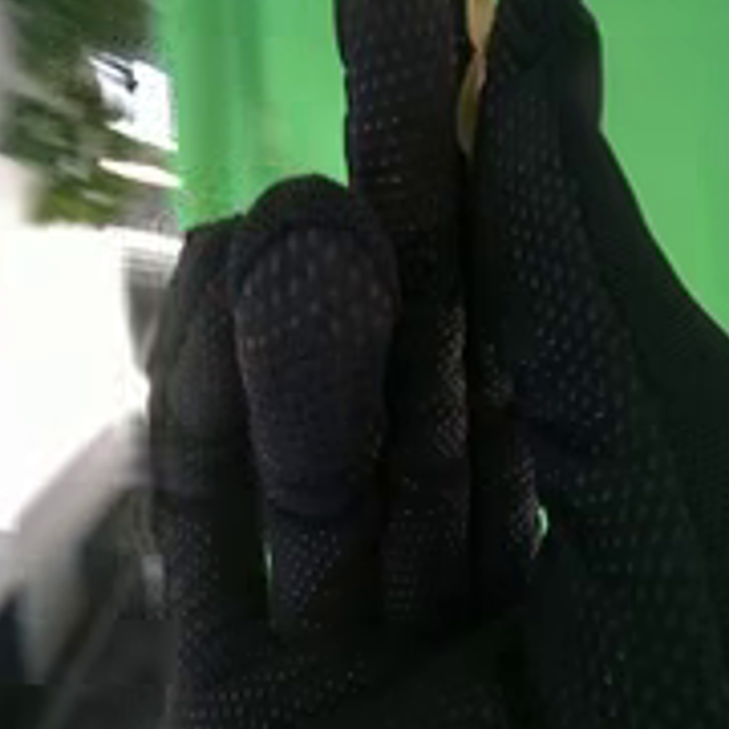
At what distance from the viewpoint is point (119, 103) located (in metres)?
2.64

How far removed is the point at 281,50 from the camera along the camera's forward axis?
3.760 feet

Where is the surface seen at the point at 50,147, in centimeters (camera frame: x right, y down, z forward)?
(-180.7, -70.3, 265.6)

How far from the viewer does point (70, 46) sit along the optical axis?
8.254 ft

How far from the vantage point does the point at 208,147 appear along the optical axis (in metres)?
1.19

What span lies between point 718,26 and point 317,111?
899 mm

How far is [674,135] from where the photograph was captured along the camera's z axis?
0.98 metres

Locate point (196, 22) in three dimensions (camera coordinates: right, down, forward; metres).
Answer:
(-0.417, -0.479, 1.139)

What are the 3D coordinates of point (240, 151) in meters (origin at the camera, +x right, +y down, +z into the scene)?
(-0.321, -0.312, 1.197)

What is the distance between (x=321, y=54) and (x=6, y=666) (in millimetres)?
2975

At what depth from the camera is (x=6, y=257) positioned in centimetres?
266.0

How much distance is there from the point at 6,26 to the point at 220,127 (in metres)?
2.05

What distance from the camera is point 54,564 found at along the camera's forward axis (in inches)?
118.87

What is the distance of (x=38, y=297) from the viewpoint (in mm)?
2802

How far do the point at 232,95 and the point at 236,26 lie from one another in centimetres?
9.4

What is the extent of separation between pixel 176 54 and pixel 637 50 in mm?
1075

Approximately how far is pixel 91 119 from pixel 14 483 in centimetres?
133.5

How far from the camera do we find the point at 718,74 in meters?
0.96
